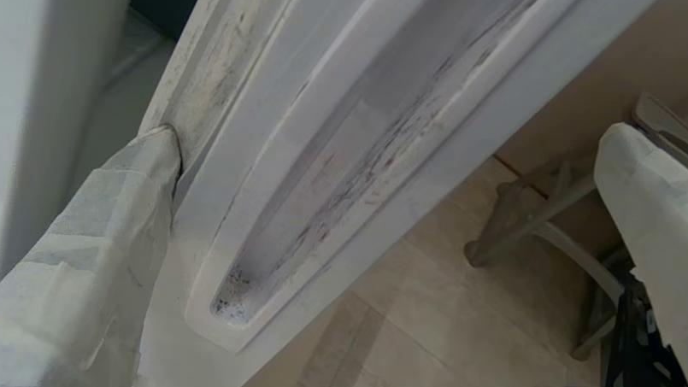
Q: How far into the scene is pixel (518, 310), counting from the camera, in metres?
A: 1.80 m
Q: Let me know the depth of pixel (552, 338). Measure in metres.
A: 1.82 m
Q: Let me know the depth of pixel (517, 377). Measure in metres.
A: 1.64 m
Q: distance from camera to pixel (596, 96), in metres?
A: 1.75 m
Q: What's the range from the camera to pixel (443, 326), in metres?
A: 1.58 m
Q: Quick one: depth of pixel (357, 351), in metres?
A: 1.37 m
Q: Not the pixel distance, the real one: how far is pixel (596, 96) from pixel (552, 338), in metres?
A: 0.78 m
